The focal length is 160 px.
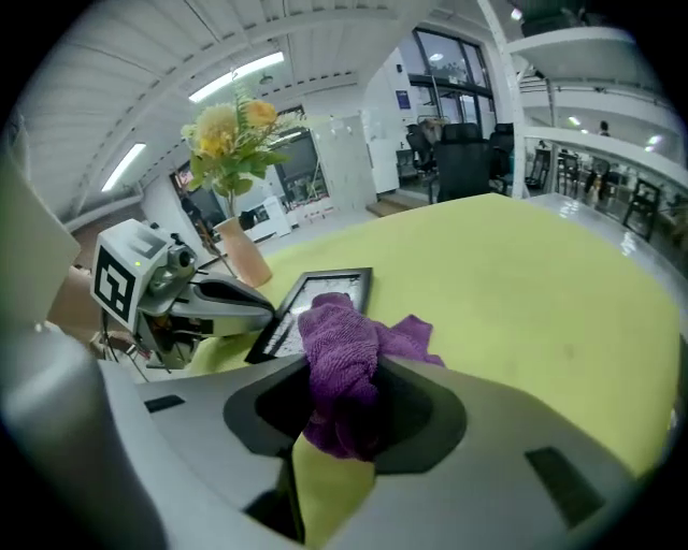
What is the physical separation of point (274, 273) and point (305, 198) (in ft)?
12.71

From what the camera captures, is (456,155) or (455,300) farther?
(456,155)

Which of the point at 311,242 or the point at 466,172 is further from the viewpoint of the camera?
the point at 466,172

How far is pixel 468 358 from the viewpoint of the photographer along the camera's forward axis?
110mm

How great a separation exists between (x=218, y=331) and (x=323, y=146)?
3.43 meters

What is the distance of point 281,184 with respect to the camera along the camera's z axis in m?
3.37

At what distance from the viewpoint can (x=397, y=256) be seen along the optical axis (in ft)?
0.84

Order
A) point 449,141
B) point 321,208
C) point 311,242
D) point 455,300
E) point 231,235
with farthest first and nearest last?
point 321,208, point 449,141, point 311,242, point 231,235, point 455,300

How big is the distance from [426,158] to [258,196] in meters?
3.70

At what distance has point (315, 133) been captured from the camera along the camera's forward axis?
7.835ft

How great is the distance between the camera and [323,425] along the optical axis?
3.06 inches

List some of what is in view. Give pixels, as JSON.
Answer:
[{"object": "cloth", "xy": [342, 360]}]

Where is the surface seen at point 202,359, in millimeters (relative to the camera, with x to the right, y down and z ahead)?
(-202, 121, 174)

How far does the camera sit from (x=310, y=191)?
11.707ft

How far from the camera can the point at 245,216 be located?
11.259 feet

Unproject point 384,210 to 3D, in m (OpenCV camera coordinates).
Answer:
(0.712, -1.144, 2.696)

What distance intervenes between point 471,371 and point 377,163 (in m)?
3.58

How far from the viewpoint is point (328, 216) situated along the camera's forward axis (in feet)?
11.88
